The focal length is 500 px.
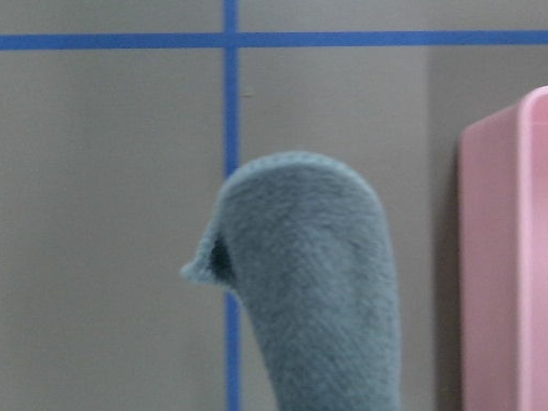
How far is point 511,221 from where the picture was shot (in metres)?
0.26

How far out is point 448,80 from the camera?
1.157 feet

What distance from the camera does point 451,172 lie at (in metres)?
0.36

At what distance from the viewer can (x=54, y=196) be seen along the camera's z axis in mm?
349

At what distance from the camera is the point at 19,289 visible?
1.157 ft

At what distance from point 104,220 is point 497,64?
301 millimetres

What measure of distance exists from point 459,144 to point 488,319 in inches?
4.93

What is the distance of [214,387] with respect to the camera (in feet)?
1.19

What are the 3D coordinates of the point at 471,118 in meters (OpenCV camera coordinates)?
(0.143, -0.063, 0.354)

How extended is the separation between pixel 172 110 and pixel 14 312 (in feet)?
0.58

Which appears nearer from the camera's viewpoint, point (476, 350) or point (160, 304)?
point (476, 350)

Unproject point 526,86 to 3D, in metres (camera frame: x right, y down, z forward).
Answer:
(0.184, -0.087, 0.355)

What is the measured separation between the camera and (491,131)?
11.53 inches

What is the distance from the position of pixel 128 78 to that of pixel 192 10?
0.211ft

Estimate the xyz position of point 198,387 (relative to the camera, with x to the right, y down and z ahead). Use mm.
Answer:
(-54, 130, 361)

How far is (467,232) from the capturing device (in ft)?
1.12

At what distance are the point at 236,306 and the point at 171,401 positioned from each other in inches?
3.23

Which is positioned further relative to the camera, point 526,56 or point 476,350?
point 526,56

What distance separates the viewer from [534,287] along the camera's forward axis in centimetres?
36.2

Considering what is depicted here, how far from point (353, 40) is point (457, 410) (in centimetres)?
28.1
